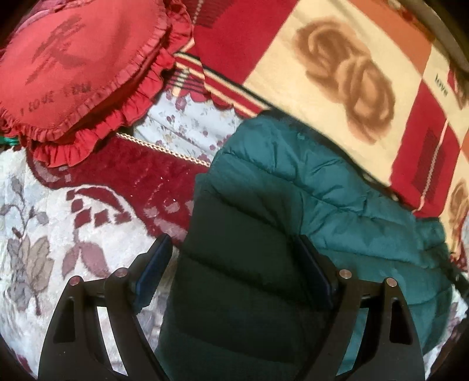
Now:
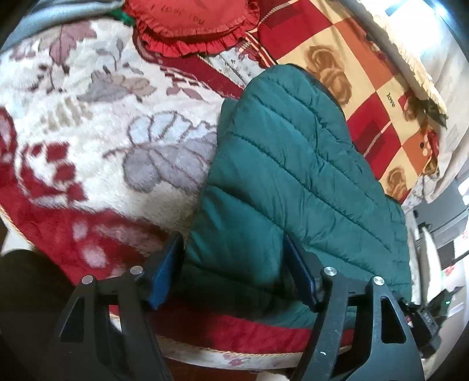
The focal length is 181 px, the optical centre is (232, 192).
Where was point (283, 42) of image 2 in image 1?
[243, 40]
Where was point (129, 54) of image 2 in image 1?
[30, 192]
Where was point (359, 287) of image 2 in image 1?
on the gripper
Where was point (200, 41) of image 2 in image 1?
[110, 111]
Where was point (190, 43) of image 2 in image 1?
[97, 123]
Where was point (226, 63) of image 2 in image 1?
[163, 126]
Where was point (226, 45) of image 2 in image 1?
[149, 96]
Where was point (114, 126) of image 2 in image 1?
out of view
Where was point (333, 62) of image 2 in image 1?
[348, 46]
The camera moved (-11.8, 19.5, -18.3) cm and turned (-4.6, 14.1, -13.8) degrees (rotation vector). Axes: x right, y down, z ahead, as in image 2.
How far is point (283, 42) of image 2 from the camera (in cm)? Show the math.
Same point in image 1: (243, 40)
Lens distortion: too large to triangulate
Depth ≈ 35.7 cm
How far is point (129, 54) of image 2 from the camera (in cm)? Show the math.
Same point in image 1: (30, 192)
Lens distortion: too large to triangulate
Depth ≈ 24.4 cm
